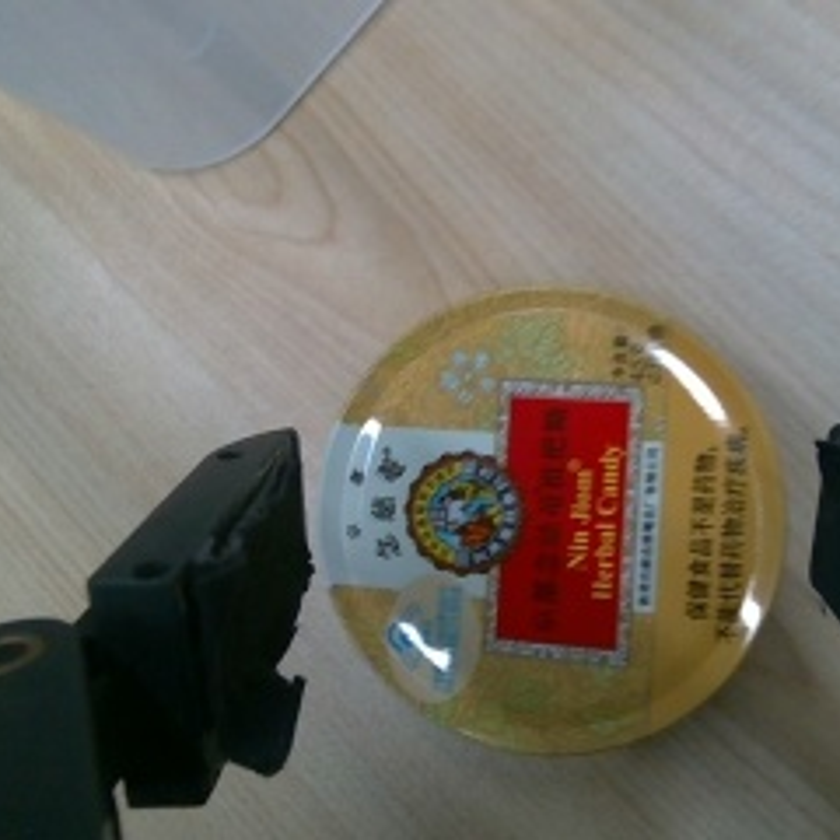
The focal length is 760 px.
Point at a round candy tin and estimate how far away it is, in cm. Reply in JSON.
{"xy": [554, 509], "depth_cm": 11.2}
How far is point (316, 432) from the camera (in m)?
0.143
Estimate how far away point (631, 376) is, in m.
0.112
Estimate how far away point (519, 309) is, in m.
0.116
